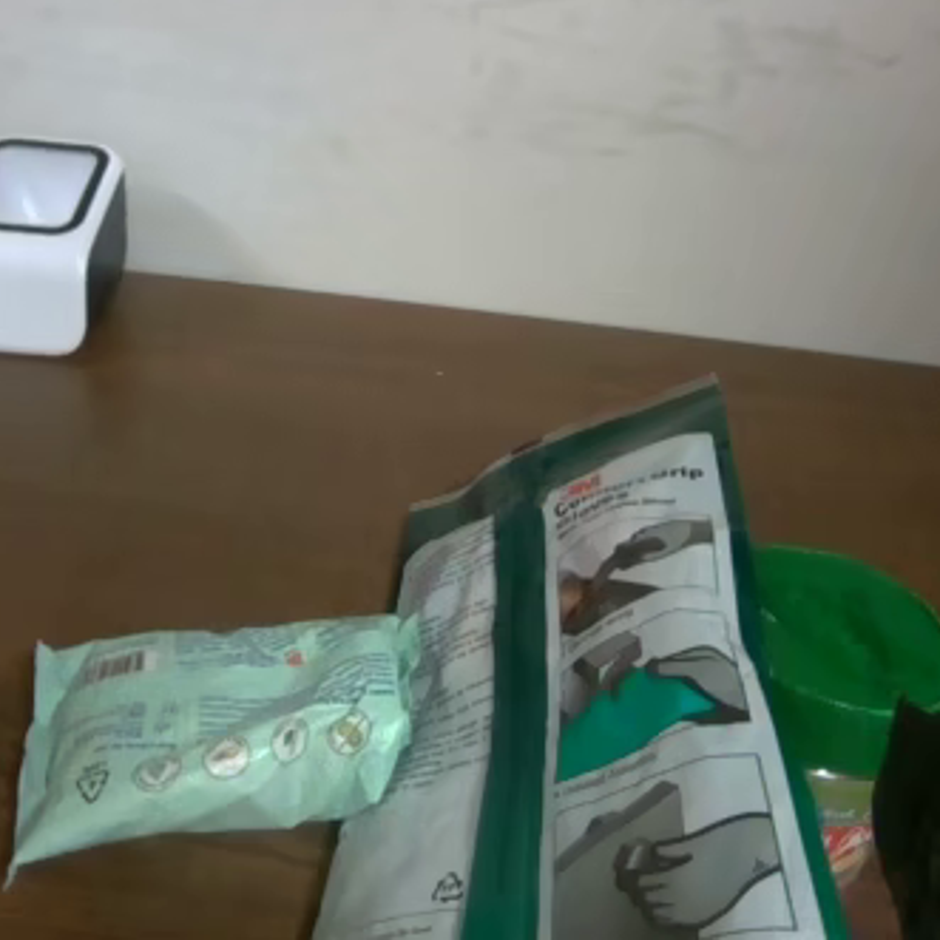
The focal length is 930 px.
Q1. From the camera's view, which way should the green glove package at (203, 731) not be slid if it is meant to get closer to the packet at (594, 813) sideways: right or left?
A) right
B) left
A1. B) left

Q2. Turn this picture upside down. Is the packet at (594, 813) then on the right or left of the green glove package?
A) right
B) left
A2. B) left

